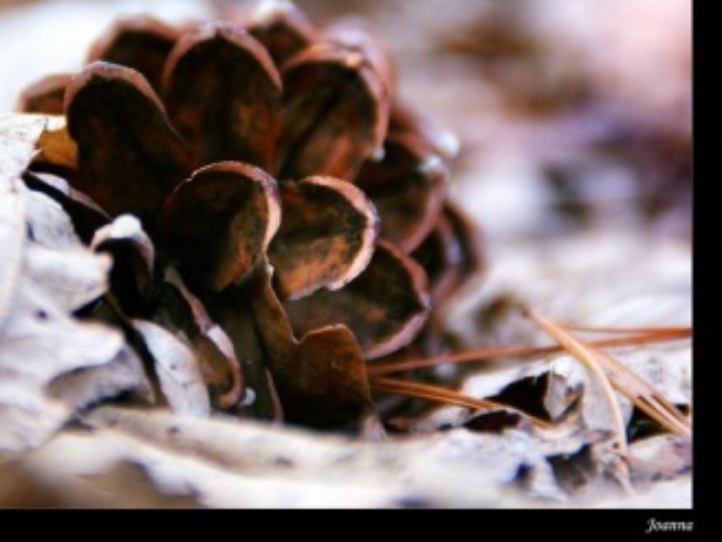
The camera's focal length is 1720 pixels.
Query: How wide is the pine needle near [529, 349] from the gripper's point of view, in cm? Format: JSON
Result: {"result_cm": 0.1}
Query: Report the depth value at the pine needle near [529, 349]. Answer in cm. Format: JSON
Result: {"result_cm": 18.2}
